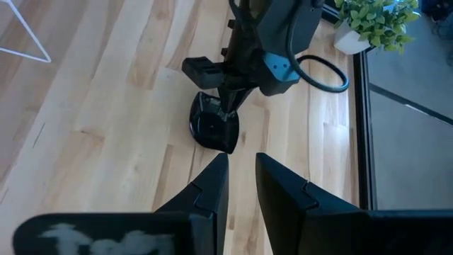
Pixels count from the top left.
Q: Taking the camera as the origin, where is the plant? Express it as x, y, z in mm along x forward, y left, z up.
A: (459, -309, 209)
